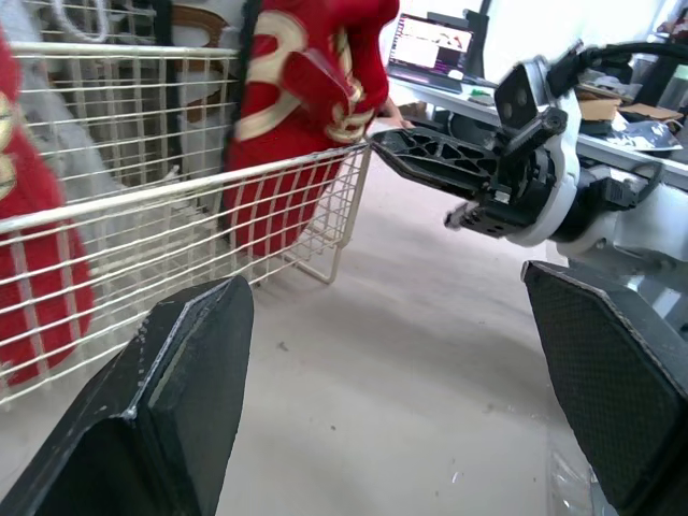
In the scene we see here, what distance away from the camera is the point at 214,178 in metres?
0.192

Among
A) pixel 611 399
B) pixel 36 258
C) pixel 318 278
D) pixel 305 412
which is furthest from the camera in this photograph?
pixel 318 278

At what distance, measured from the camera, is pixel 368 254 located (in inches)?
13.81

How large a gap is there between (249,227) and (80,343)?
0.109 meters

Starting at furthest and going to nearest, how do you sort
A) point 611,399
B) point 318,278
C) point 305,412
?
point 318,278
point 305,412
point 611,399

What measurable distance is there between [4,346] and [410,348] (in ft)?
0.651

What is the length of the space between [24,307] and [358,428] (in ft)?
0.490

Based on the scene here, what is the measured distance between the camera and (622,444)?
0.064 meters

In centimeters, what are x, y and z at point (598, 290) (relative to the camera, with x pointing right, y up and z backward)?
(4.4, -0.6, -7.4)

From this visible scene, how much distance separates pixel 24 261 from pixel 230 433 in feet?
0.381

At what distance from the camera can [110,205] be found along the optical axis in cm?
14.5

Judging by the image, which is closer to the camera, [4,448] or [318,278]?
[4,448]

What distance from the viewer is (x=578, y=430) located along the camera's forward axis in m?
0.076

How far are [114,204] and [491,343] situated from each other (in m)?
0.229

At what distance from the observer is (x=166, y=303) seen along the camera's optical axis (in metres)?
0.073

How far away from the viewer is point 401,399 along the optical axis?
8.78 inches

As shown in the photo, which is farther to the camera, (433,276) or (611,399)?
(433,276)

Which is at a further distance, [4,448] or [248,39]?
[248,39]

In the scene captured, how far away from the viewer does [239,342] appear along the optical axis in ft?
0.287

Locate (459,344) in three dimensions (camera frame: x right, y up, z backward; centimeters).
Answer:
(7.2, -5.5, -26.8)

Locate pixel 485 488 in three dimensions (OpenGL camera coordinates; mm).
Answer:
(62, -103, -187)

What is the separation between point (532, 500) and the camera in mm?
186
